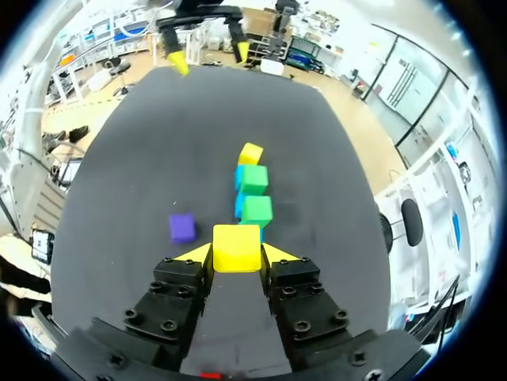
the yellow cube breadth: 2.8 cm
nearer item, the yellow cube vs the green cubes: the yellow cube
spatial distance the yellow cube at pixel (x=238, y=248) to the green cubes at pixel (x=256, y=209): 9.8 cm
